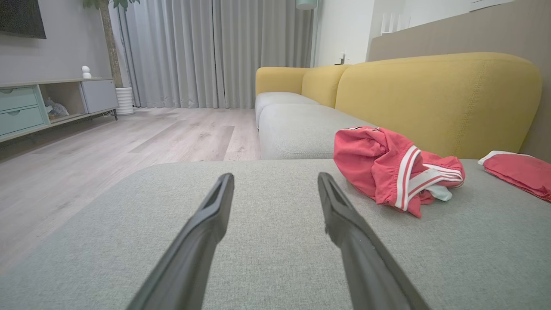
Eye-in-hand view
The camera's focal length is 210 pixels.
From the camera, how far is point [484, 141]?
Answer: 68.5 cm
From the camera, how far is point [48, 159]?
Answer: 142.0 cm
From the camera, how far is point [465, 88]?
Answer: 66.3 cm
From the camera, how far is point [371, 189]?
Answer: 33.4 cm
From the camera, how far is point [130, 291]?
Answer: 19.9 cm
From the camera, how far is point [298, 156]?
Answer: 69.1 cm
